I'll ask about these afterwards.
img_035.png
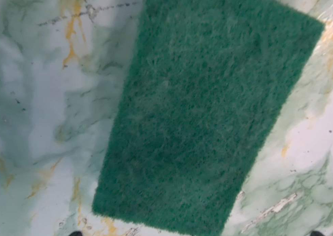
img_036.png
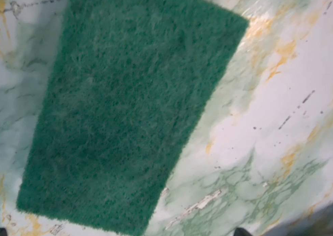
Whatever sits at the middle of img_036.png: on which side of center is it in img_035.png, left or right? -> right
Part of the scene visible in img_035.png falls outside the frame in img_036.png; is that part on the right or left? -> left
